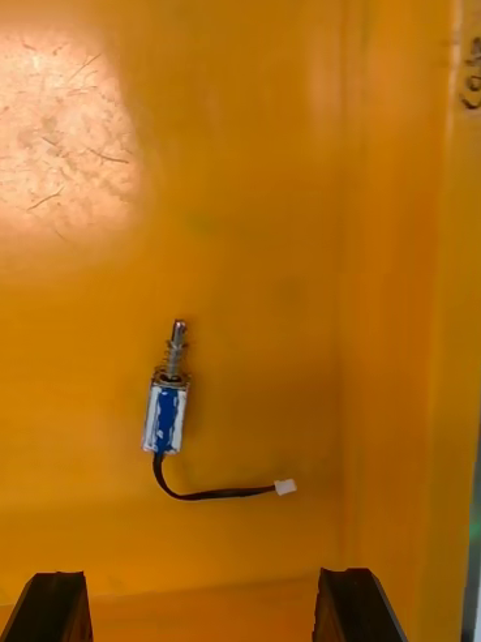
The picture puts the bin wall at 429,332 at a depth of 14.2 centimetres.
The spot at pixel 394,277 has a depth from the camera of 16.2 centimetres.
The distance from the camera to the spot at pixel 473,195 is 13.1 centimetres.
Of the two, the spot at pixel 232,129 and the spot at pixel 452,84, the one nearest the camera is the spot at pixel 452,84.
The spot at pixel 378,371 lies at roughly 18.4 centimetres from the camera.
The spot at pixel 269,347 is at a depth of 20.6 centimetres.
